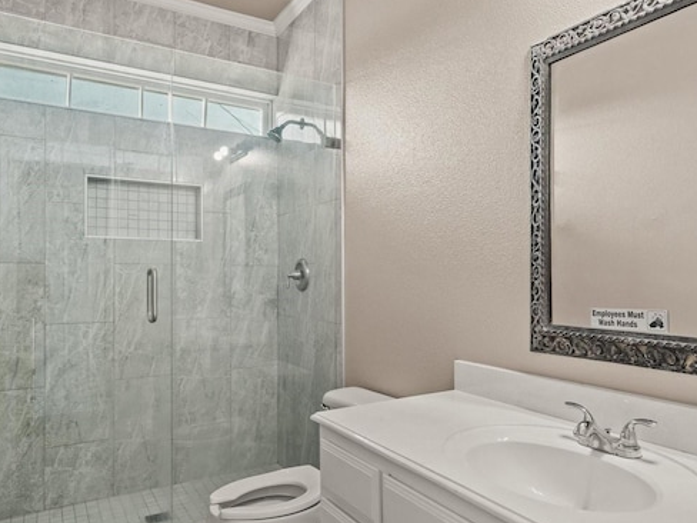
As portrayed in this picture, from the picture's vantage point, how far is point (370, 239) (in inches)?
86.1

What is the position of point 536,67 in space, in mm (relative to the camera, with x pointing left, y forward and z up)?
(-499, 1360, 513)

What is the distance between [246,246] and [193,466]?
100 cm

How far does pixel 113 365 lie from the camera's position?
230cm

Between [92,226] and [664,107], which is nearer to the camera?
[664,107]

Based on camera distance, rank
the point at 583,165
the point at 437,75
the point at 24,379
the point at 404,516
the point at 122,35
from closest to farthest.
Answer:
the point at 404,516 < the point at 583,165 < the point at 437,75 < the point at 24,379 < the point at 122,35

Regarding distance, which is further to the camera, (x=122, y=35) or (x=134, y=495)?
(x=122, y=35)

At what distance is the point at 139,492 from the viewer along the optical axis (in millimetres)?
2268

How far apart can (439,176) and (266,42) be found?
1.96 metres

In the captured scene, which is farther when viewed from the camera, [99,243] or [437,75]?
[99,243]

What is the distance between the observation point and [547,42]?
1329 mm

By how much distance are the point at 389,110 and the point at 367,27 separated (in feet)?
1.43

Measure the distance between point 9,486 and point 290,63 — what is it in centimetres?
243

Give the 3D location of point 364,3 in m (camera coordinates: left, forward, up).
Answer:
(-0.07, 2.25, 1.10)

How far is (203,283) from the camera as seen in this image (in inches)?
94.9

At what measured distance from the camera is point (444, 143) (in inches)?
67.9

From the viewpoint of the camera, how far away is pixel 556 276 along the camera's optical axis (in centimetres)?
130

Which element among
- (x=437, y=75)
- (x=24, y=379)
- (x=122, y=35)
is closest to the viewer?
(x=437, y=75)

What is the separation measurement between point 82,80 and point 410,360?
1.76 metres

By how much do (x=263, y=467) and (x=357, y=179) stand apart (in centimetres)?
141

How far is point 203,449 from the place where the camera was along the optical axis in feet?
7.77

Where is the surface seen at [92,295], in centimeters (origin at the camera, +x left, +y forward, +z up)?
(107, 230, -14)

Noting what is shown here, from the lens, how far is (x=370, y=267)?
7.18 feet
